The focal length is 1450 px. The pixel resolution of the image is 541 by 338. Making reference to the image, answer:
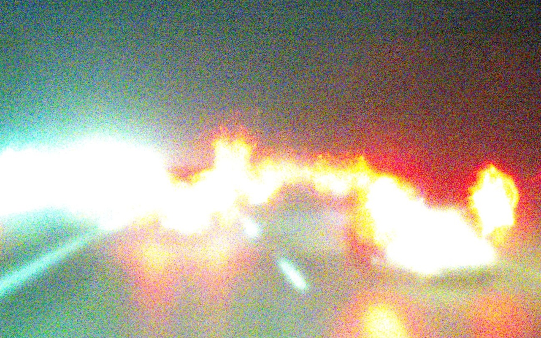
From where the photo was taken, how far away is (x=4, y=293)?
58.2 feet

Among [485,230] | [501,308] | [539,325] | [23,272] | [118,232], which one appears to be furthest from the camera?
[118,232]

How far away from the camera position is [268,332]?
13439 mm

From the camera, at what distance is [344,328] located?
13.9 m

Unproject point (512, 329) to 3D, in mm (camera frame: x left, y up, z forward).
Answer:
(-2362, -1560, 14203)

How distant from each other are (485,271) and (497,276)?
0.78 feet

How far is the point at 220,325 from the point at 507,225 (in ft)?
17.6

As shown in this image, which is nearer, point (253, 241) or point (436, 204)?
point (436, 204)

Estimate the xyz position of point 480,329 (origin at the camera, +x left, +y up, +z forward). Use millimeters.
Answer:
(-2040, -1545, 14085)

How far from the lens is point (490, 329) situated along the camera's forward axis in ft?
46.7

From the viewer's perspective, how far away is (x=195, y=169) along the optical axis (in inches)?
1141

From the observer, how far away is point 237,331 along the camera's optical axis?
1359cm

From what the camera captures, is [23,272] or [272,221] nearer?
[23,272]

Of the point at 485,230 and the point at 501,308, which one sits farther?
the point at 485,230

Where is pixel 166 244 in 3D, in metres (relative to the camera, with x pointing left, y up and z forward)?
(2.09, -1.51, 29.06)

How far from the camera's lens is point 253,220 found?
29.3m

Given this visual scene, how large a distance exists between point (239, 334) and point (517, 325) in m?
2.86

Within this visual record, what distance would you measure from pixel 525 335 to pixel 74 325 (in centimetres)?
437

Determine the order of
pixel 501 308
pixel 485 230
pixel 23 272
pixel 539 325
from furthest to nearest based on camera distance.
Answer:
pixel 23 272, pixel 485 230, pixel 501 308, pixel 539 325

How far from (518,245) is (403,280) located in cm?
150

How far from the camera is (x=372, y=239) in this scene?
59.8 feet

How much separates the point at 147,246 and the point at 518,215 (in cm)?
1214

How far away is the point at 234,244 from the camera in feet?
95.6
